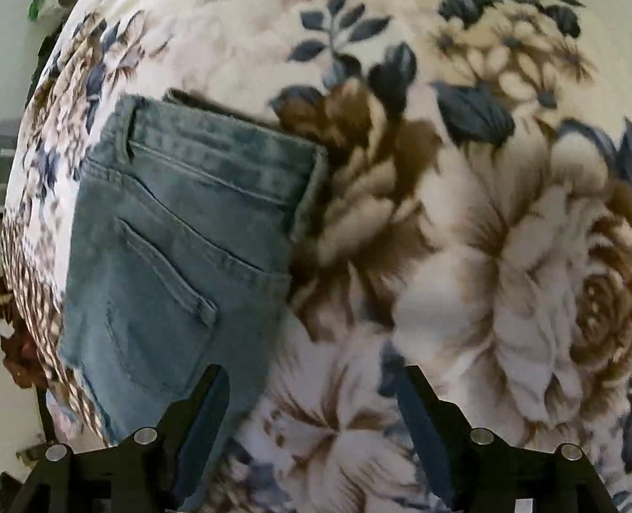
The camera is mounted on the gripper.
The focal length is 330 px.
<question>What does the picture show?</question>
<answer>It shows a folded denim garment on a flower-patterned cloth, with a gripper's two dark fingers in front.</answer>
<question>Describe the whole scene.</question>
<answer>A folded piece of blue-grey denim clothing lies on a surface covered with floral fabric. The fabric has large cream and brown flowers with dark bluish leaves. Two dark gripper fingers reach in from the bottom of the view.</answer>
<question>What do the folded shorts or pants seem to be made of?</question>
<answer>Blue-grey denim</answer>
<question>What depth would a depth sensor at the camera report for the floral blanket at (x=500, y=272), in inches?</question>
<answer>6.7</answer>
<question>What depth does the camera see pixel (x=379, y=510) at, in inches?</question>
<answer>7.8</answer>
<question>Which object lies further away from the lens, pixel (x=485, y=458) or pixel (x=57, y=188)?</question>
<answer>pixel (x=57, y=188)</answer>
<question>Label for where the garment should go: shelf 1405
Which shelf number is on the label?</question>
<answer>The label says shelf 1405.</answer>
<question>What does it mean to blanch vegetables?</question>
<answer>Boil briefly, then cool in ice water</answer>
